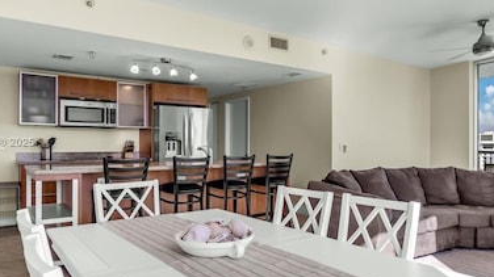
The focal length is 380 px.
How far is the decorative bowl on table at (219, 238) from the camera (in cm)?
147.8
